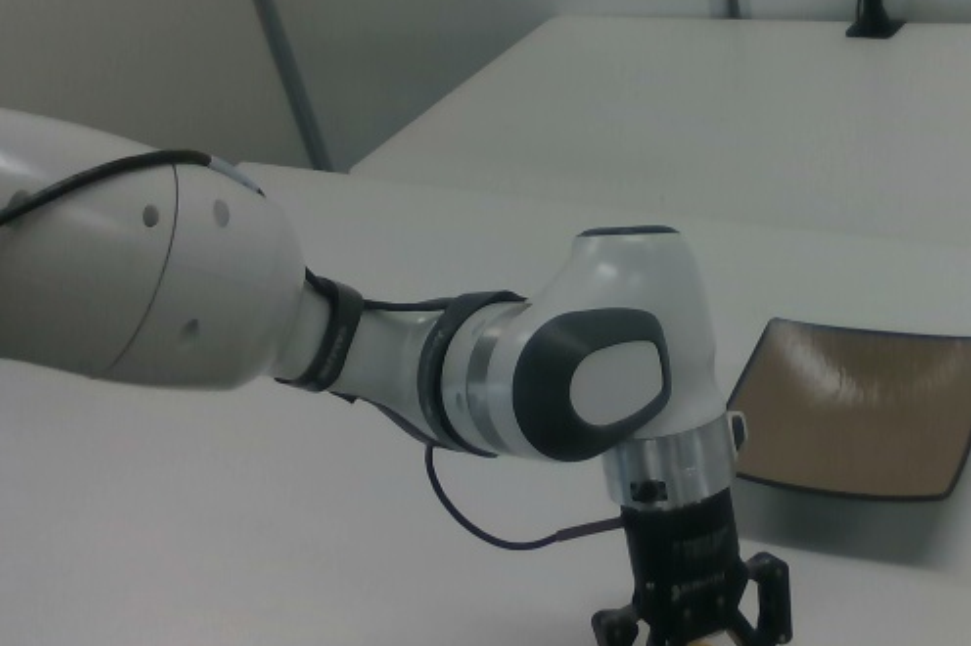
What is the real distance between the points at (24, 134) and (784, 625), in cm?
57.7
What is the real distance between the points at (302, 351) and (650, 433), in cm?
21.9
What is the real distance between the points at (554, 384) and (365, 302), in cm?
13.8
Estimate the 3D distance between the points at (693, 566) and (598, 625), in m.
0.079
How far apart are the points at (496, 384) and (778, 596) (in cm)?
28.1
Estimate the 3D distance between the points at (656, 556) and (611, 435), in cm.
11.9
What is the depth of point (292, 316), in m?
0.573
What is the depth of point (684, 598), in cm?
79.4
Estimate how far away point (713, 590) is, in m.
0.803
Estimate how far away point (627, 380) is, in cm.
69.5
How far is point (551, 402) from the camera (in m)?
0.669
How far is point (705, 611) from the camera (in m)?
0.801
